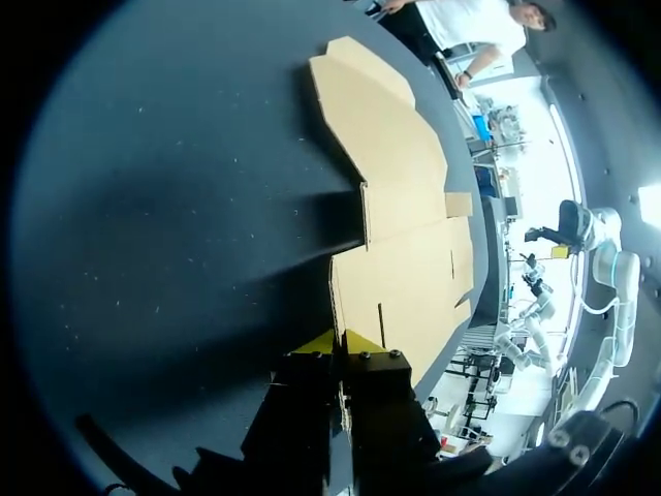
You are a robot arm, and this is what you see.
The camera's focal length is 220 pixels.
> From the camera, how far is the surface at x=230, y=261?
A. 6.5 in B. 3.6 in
B
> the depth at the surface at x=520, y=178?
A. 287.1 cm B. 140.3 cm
A
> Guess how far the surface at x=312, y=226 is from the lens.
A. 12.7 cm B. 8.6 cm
A
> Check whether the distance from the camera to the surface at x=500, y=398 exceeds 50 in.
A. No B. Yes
B
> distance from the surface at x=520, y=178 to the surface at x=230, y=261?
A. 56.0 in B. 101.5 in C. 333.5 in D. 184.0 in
D
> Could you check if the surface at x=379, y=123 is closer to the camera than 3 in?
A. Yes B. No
B
